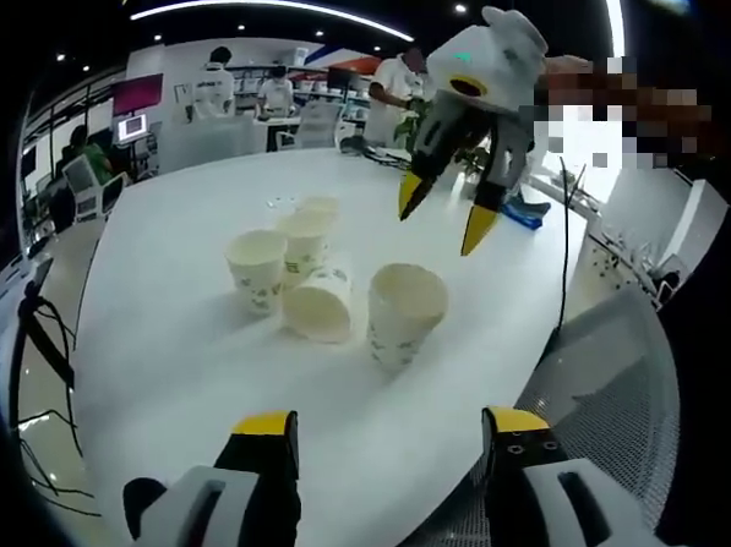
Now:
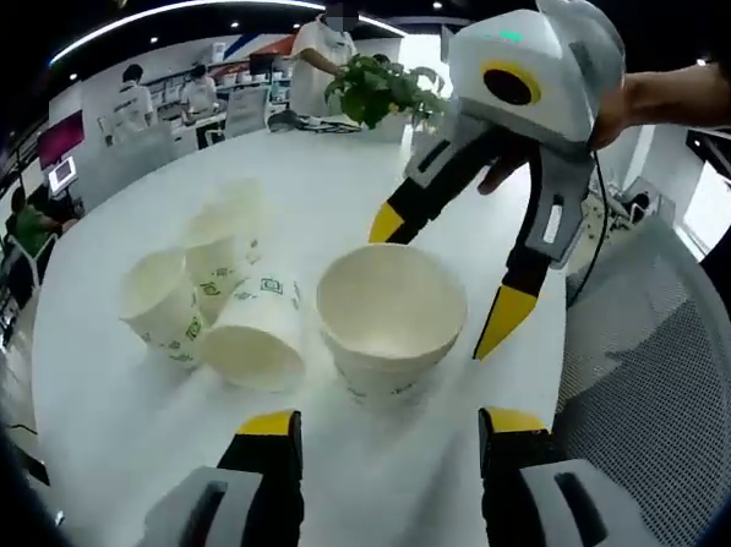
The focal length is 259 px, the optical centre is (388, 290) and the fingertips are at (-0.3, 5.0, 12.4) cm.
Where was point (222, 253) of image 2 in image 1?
[312, 246]
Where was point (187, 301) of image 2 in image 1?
[280, 270]
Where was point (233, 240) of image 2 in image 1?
[321, 239]
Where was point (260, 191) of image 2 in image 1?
[341, 210]
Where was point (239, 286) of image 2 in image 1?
[316, 270]
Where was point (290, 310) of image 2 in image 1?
[349, 294]
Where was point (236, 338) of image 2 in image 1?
[315, 298]
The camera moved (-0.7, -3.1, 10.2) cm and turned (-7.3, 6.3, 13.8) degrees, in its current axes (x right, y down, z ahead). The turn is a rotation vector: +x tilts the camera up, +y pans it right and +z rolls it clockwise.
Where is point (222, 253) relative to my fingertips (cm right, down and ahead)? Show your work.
Same point in image 1: (312, 246)
Lens distortion: too large to triangulate
Estimated depth ≈ 16.6 cm
Right of the camera ≈ -12.6 cm
Down from the camera ≈ -2.8 cm
From the fingertips = (right, down, depth) − fingertips = (-12.6, -2.8, 16.6) − (-0.3, 5.0, 12.4) = (-12.3, -7.8, 4.2) cm
Between the fingers? no
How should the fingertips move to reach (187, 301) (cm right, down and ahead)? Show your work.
Same point in image 1: (280, 270)
Lens distortion: too large to triangulate
Estimated depth ≈ 14.2 cm
Right of the camera ≈ -14.1 cm
Down from the camera ≈ 0.8 cm
From the fingertips = (right, down, depth) − fingertips = (-14.1, 0.8, 14.2) − (-0.3, 5.0, 12.4) = (-13.8, -4.2, 1.8) cm
Between the fingers? no
